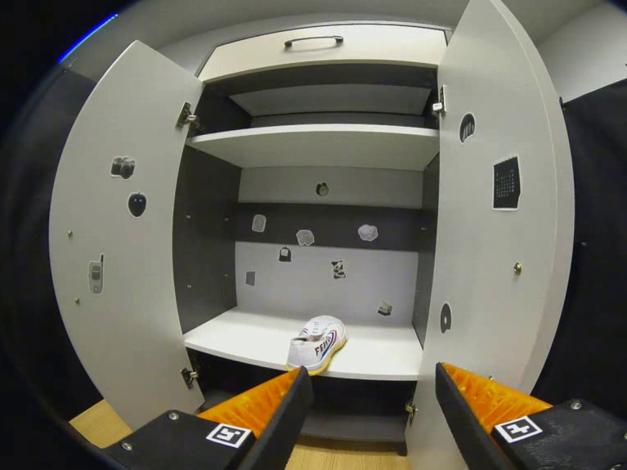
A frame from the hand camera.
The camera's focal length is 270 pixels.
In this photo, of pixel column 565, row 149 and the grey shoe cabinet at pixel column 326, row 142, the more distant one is the grey shoe cabinet at pixel column 326, row 142.
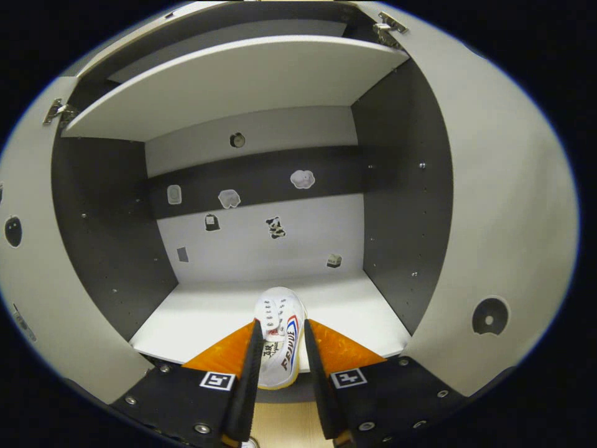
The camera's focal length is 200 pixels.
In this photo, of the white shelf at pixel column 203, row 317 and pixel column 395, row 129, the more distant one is the white shelf at pixel column 203, row 317.
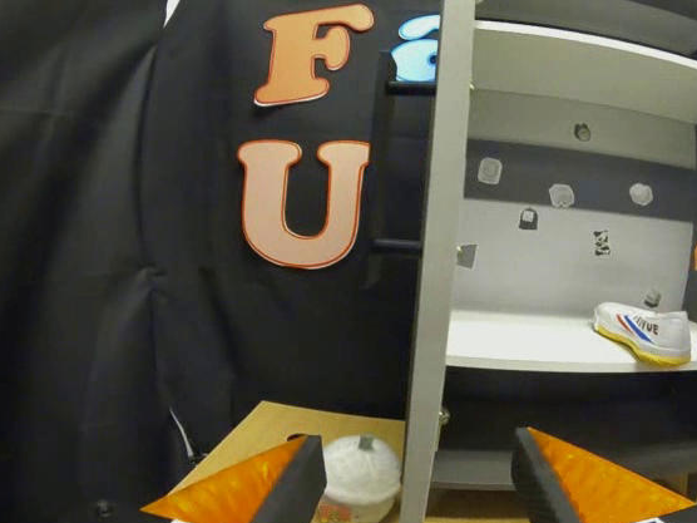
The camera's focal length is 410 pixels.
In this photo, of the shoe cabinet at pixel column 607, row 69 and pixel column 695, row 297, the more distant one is pixel column 695, row 297.
